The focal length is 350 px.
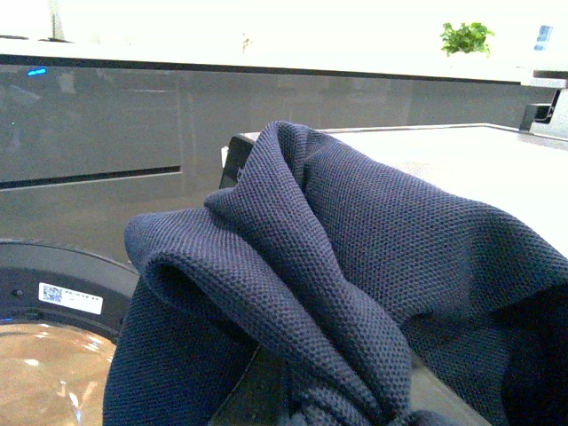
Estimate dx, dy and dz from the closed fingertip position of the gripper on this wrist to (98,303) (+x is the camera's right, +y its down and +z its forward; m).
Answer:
(-0.221, 0.077, 0.304)

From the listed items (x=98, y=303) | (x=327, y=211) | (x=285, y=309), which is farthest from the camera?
(x=98, y=303)

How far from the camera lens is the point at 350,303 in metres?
0.063

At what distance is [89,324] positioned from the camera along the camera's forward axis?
0.414 metres

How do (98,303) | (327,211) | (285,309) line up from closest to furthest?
(285,309)
(327,211)
(98,303)

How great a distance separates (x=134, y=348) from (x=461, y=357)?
0.269 ft

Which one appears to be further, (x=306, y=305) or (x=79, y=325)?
(x=79, y=325)

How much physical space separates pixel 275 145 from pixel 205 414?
0.224ft

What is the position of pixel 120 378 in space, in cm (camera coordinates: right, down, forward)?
(-4.3, 4.3, 9.2)

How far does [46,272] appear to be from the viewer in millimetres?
391

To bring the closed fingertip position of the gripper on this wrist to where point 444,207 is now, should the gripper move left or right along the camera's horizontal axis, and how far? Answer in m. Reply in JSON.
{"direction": "right", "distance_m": 0.027}

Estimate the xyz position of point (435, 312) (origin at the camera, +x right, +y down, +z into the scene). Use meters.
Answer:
(0.032, 0.020, 0.074)

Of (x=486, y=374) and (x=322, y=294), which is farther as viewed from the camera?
(x=486, y=374)

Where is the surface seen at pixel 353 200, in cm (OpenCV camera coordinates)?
(1.6, -0.4, 8.1)

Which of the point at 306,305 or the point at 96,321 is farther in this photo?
the point at 96,321

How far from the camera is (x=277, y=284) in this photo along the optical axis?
0.065 m

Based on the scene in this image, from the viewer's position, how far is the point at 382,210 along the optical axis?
0.078 meters

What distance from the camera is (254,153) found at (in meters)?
0.082

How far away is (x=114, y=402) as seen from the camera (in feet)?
0.303

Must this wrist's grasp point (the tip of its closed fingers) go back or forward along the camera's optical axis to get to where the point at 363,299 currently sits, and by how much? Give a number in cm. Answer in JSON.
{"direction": "back", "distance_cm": 3.4}

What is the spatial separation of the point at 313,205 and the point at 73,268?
403 millimetres

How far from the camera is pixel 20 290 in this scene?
39.0cm

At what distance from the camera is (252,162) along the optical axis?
0.262 ft

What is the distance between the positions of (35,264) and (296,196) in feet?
1.390

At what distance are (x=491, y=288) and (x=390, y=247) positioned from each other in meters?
0.025

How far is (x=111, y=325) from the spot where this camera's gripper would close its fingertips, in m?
0.394
